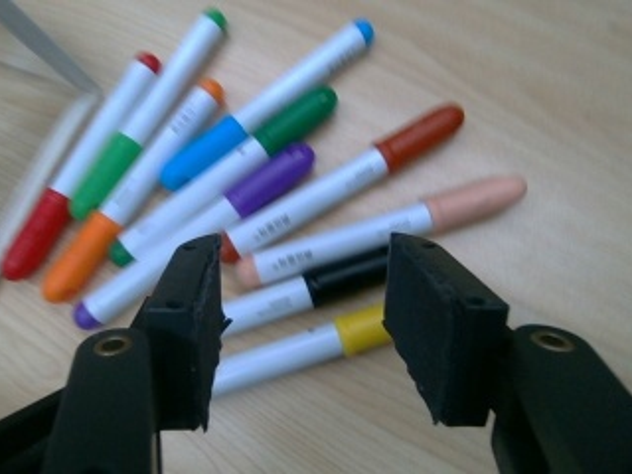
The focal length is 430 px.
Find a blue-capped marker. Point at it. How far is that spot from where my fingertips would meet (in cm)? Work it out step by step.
Where the fingertips would meet: pixel (301, 261), depth ~ 11.2 cm
Blue-capped marker: pixel (348, 44), depth ~ 22.2 cm
Ahead = object depth - fingertip depth = 22.2 - 11.2 = 11.0 cm
Right of the fingertips ~ 3.3 cm
Down from the fingertips ~ -10.6 cm
Distance = sqrt(ahead**2 + right**2 + down**2) = sqrt(11.0**2 + 3.3**2 + (-10.6)**2) = 15.6 cm
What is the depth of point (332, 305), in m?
0.20
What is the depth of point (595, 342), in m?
0.18
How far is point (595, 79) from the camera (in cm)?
21.5
